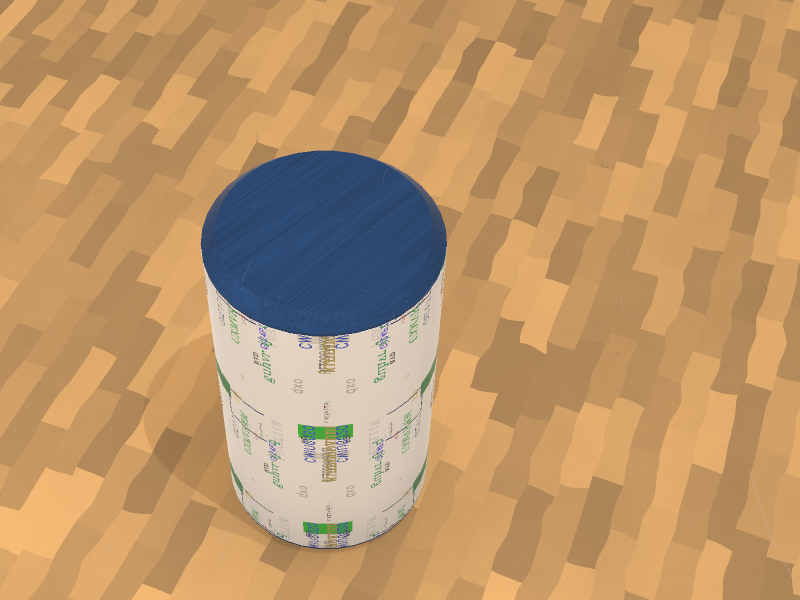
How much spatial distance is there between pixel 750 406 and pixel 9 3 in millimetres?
376

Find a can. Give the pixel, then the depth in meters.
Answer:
(325,341), 0.320 meters

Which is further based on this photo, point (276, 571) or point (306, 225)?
point (276, 571)

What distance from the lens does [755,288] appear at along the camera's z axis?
0.49 m

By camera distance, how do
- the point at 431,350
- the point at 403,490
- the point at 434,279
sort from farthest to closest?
the point at 403,490 → the point at 431,350 → the point at 434,279

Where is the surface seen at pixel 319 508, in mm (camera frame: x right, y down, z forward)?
(-25, 64, 385)

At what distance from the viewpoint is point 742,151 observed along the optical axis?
0.54 meters

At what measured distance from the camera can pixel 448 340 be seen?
18.34 inches

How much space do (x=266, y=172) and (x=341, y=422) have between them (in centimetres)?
7.2

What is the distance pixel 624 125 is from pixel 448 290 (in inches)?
4.83

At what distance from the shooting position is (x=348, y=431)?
0.35 m

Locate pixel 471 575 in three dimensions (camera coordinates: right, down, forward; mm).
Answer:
(23, 89, 406)

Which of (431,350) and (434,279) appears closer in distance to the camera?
(434,279)

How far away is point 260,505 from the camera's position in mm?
398

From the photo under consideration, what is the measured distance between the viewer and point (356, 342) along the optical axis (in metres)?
0.32

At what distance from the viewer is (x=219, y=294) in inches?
12.82

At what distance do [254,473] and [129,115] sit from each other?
21.3 cm

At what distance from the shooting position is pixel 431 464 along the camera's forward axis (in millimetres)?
432
